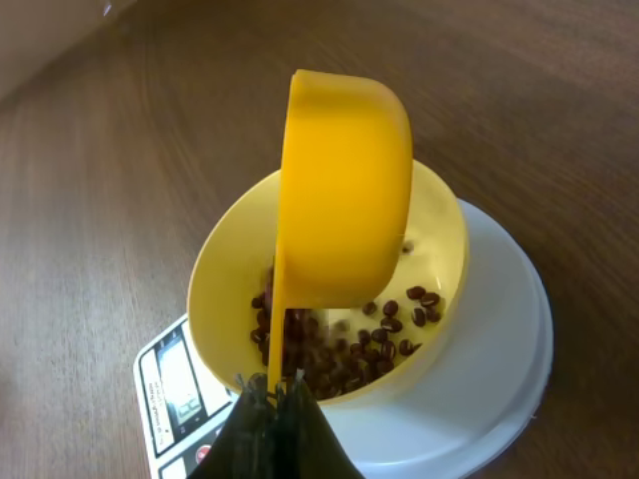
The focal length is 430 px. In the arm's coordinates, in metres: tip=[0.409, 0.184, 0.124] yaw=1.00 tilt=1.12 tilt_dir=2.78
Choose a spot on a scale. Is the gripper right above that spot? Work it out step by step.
Scale: at (433, 434)
Spot straight below the gripper: (382, 471)
Gap right in the image ~ 0.021 m
Gap up in the image ~ 0.011 m
Image right, in the arm's axes = (cos(yaw), sin(yaw)) = (cos(1.00), sin(1.00)) = (0.540, 0.841)
Image up, in the arm's axes = (-sin(yaw), cos(yaw)) = (-0.841, 0.540)
Move = gap right * image right + gap up * image up = 0.021 * (0.540, 0.841) + 0.011 * (-0.841, 0.540) = (0.002, 0.024) m
New position = tip + move = (0.409, 0.184) + (0.002, 0.024) = (0.411, 0.208) m
Distance to move = sqrt(0.002**2 + 0.024**2) = 0.024 m
Lined up (within 0.02 m)? 0.024 >= 0.02, so no
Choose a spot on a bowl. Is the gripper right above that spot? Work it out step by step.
Bowl: at (237, 252)
Spot straight below the gripper: (382, 471)
Gap right in the image ~ -0.053 m
Gap up in the image ~ 0.097 m
Image right, in the arm's axes = (cos(yaw), sin(yaw)) = (cos(1.00), sin(1.00)) = (0.540, 0.841)
Image up, in the arm's axes = (-sin(yaw), cos(yaw)) = (-0.841, 0.540)
Move = gap right * image right + gap up * image up = -0.053 * (0.540, 0.841) + 0.097 * (-0.841, 0.540) = (-0.110, 0.008) m
New position = tip + move = (0.409, 0.184) + (-0.110, 0.008) = (0.299, 0.192) m
Distance to move = sqrt((-0.110)**2 + 0.008**2) = 0.110 m
Lined up (within 0.02 m)? 0.110 >= 0.02, so no
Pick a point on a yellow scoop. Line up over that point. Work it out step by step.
Yellow scoop: at (346, 166)
Spot straight below the gripper: (382, 471)
Gap right in the image ~ 0.023 m (measured in the arm's xy plane; from this camera angle, the point appears left of the landing spot)
Gap up in the image ~ 0.051 m
Image right, in the arm's axes = (cos(yaw), sin(yaw)) = (cos(1.00), sin(1.00)) = (0.540, 0.841)
Image up, in the arm's axes = (-sin(yaw), cos(yaw)) = (-0.841, 0.540)
Move = gap right * image right + gap up * image up = 0.023 * (0.540, 0.841) + 0.051 * (-0.841, 0.540) = (-0.030, 0.047) m
New position = tip + move = (0.409, 0.184) + (-0.030, 0.047) = (0.379, 0.231) m
Distance to move = sqrt((-0.030)**2 + 0.047**2) = 0.056 m
Lined up to begin with (within 0.02 m)? 0.056 >= 0.02, so no
